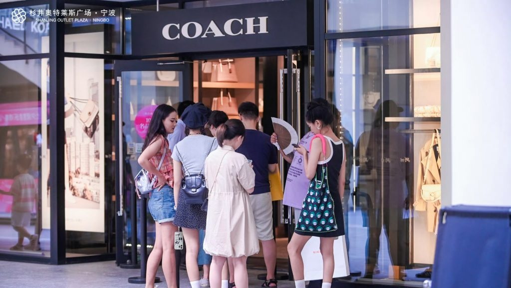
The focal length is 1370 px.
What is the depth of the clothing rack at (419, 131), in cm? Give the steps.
Endpoints: (399, 131), (440, 130)
True size ≈ 34.7 cm
Size in pixels = √((440 - 399)² + (131 - 130)²) = 41 px
Distance from the camera = focal length × true size / size in pixels = 1370 × 34.7 / 41 = 1159.5 cm
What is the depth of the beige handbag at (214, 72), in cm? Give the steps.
Endpoints: (215, 62), (213, 82)
True size ≈ 27.5 cm
Size in pixels = √((215 - 213)² + (82 - 62)²) = 20 px
Distance from the camera = focal length × true size / size in pixels = 1370 × 27.5 / 20 = 1883.8 cm
